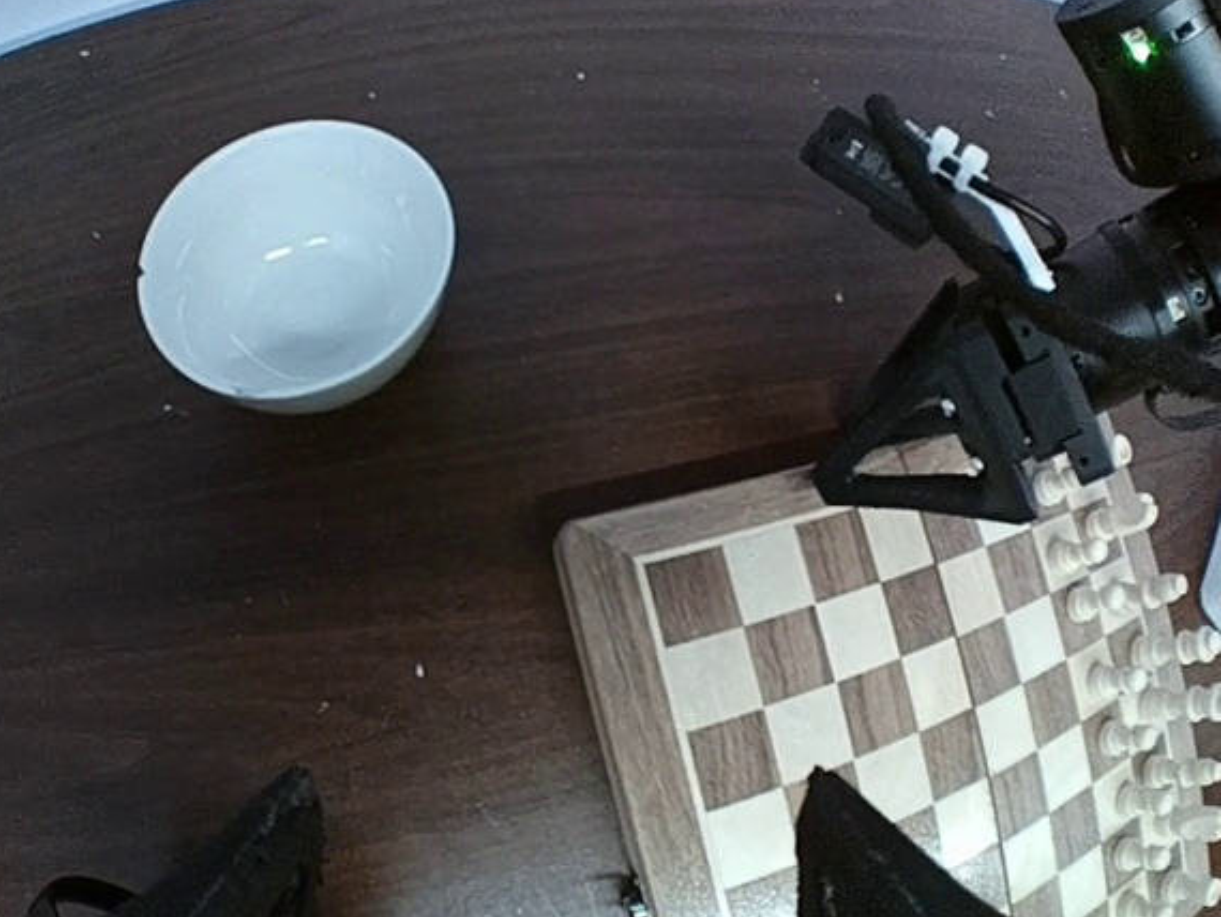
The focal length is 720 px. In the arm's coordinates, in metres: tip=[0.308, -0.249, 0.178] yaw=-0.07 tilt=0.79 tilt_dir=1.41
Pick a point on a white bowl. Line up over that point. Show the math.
White bowl: at (300, 253)
Where the gripper would land: (517, 746)
Error right in the image ≈ -0.096 m
Error up in the image ≈ 0.189 m
Image right, in the arm's axes = (cos(yaw), sin(yaw)) = (cos(-0.07), sin(-0.07)) = (0.998, -0.070)
Image up, in the arm's axes = (-sin(yaw), cos(yaw)) = (0.070, 0.998)
Move = error right × image right + error up × image up = -0.096 × (0.998, -0.070) + 0.189 × (0.070, 0.998) = (-0.083, 0.195) m
Goal = tip + move = (0.308, -0.249) + (-0.083, 0.195) = (0.225, -0.054) m
Distance to move = √((-0.083)² + 0.195²) = 0.212 m
Lined up to begin with (within 0.02 m)? 0.212 ≥ 0.02, so no
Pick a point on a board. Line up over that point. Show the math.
Board: at (772, 633)
Where the gripper would land: (517, 746)
Error right in the image ≈ 0.089 m
Error up in the image ≈ 0.039 m
Image right, in the arm's axes = (cos(yaw), sin(yaw)) = (cos(-0.07), sin(-0.07)) = (0.998, -0.070)
Image up, in the arm's axes = (-sin(yaw), cos(yaw)) = (0.070, 0.998)
Move = error right × image right + error up × image up = 0.089 × (0.998, -0.070) + 0.039 × (0.070, 0.998) = (0.092, 0.033) m
Goal = tip + move = (0.308, -0.249) + (0.092, 0.033) = (0.400, -0.216) m
Distance to move = √(0.092² + 0.033²) = 0.098 m
Lined up to begin with (within 0.02 m)? 0.098 ≥ 0.02, so no
